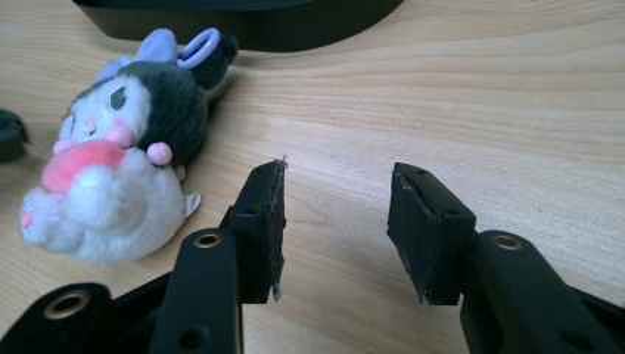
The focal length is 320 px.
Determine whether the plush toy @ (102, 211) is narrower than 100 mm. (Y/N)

Y

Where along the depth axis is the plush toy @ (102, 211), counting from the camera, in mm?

Roughly 112 mm

